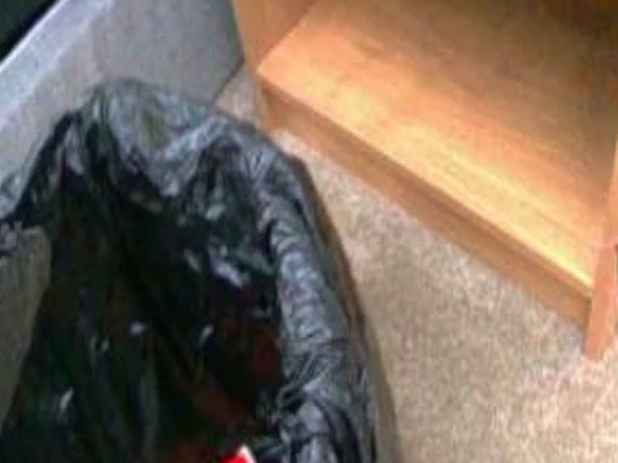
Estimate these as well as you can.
### For my depth test, please say which of the spot at pixel 544,51 and the spot at pixel 588,414 is the farther object. Tell me briefly.
The spot at pixel 544,51 sits farther back.

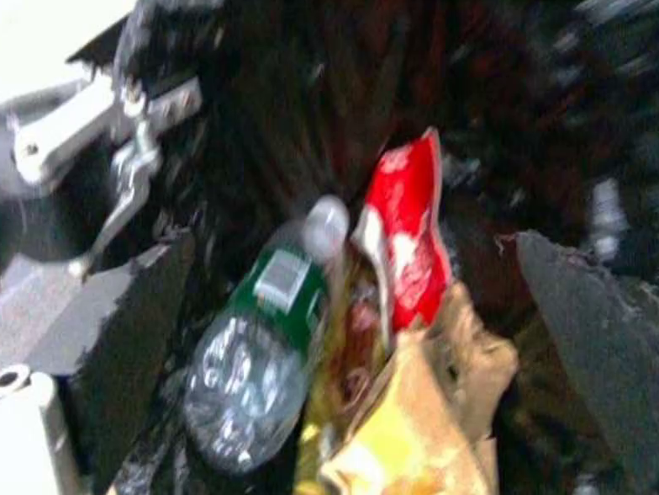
### For my depth test, please say which of the spot at pixel 181,7 and the spot at pixel 421,440 is the farther object. Tell me briefly.
The spot at pixel 421,440 sits farther back.

